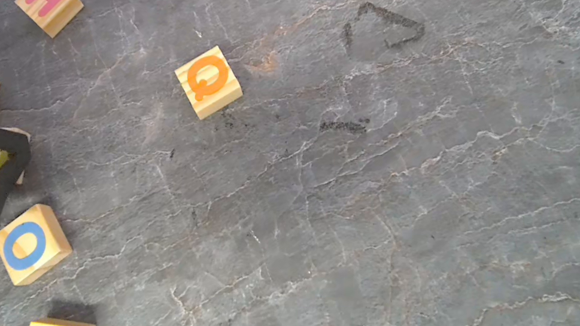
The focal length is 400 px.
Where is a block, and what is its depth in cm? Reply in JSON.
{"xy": [33, 247], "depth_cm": 22.0}
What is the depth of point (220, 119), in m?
0.25
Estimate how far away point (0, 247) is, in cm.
22.1
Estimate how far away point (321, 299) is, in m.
0.21
